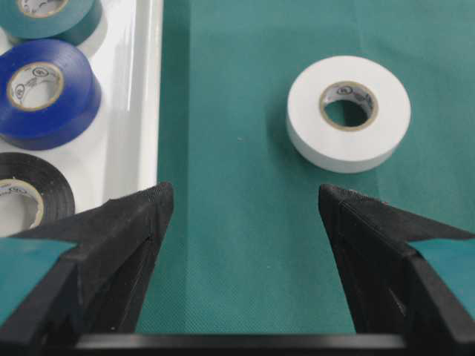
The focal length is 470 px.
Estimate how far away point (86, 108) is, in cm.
30.2
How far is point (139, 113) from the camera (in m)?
0.272
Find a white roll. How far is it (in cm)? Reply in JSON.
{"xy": [335, 147], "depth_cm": 28.3}
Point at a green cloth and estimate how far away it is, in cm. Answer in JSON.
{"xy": [246, 265], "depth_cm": 27.5}
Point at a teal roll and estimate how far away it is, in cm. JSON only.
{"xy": [70, 21], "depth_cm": 32.8}
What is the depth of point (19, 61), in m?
0.313
